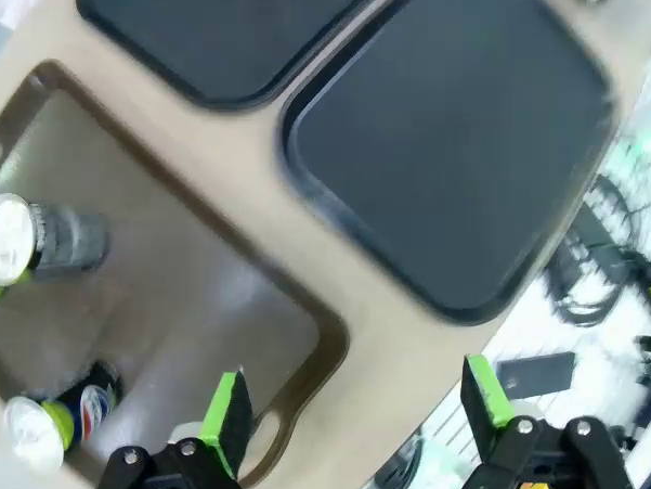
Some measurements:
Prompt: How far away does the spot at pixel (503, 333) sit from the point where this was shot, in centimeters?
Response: ~51.1 centimeters

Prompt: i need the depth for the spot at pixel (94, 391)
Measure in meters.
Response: ~0.254 meters

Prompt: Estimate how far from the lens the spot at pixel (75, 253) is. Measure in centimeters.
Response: ~23.9 centimeters

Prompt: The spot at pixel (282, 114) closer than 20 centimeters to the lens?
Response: no

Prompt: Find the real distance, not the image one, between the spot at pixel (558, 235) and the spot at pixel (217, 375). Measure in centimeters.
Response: ~35.2 centimeters

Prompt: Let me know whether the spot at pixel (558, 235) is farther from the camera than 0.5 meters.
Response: no

